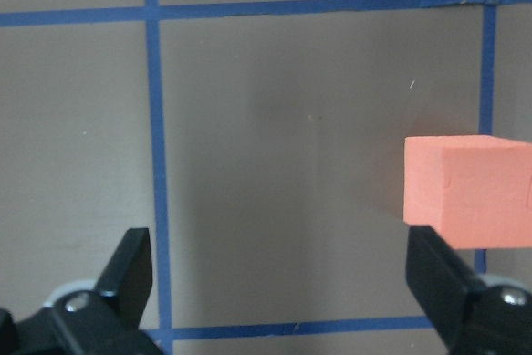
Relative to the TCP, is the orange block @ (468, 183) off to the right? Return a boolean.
True
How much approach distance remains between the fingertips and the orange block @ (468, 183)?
~101 mm
